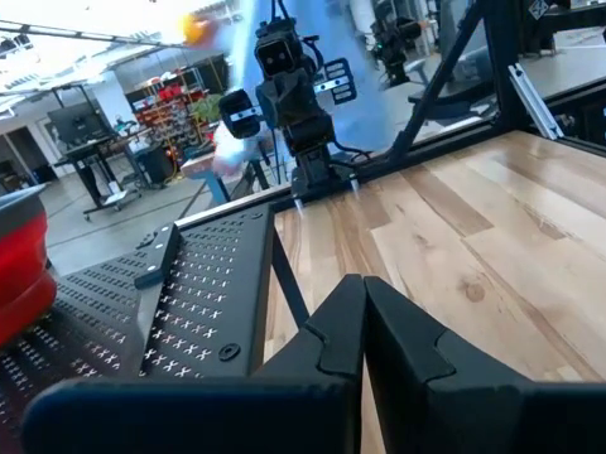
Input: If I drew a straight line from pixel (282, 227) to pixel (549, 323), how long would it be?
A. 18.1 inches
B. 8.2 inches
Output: A
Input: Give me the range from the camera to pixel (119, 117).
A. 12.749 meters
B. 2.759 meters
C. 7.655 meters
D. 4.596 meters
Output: D
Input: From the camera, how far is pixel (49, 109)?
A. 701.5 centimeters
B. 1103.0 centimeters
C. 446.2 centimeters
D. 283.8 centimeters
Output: C
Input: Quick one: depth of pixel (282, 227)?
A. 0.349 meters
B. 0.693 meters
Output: B
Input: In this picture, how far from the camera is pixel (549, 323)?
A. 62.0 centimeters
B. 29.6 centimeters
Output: B
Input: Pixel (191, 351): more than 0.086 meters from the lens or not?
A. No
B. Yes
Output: B
